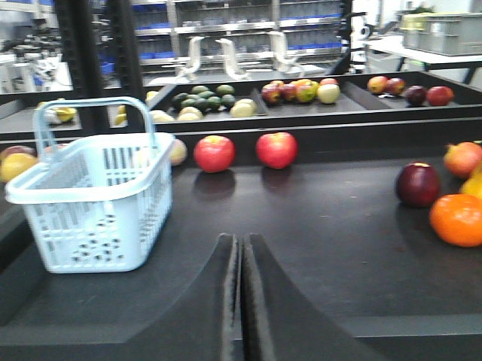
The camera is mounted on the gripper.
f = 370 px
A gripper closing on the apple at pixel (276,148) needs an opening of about 9.9 cm.
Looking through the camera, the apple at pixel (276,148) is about 88.2 cm away.
